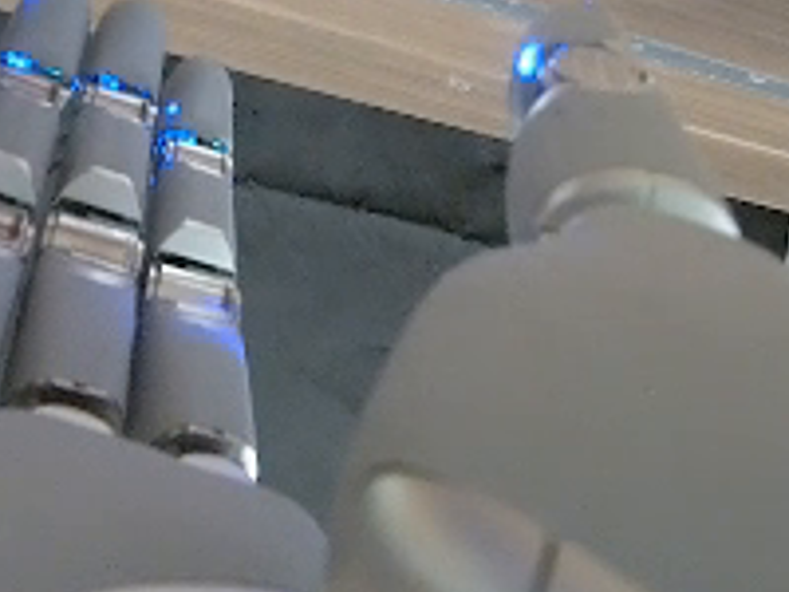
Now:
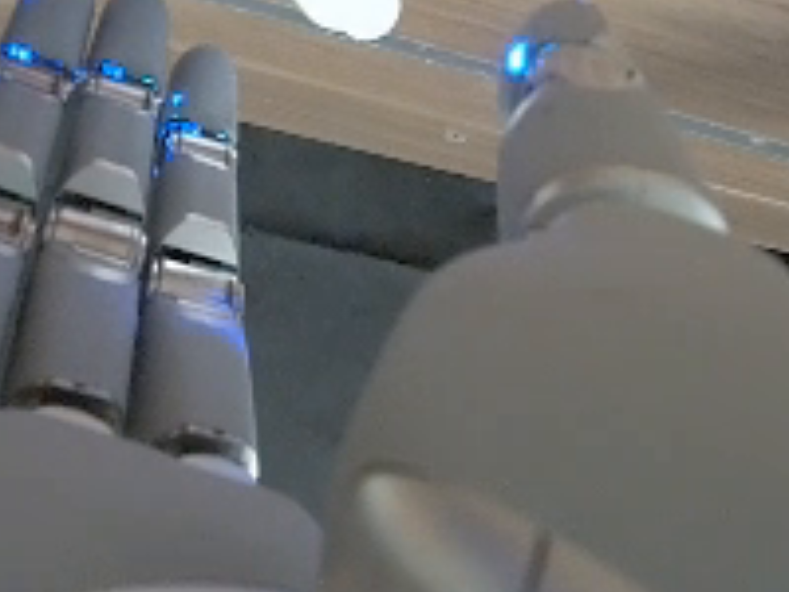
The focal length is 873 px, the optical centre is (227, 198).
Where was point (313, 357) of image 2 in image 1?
[312, 311]
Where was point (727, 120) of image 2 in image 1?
[728, 55]
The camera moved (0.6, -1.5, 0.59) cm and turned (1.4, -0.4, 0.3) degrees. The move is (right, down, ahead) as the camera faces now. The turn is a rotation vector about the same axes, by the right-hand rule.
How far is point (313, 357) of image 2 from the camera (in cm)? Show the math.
In image 1: (312, 311)
Lens distortion: small, but non-square pixels can throw off triangulation
Depth by eye: about 67.4 cm
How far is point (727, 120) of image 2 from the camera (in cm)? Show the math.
In image 1: (728, 55)
Lens distortion: small, but non-square pixels can throw off triangulation
Depth by eye: about 30.4 cm
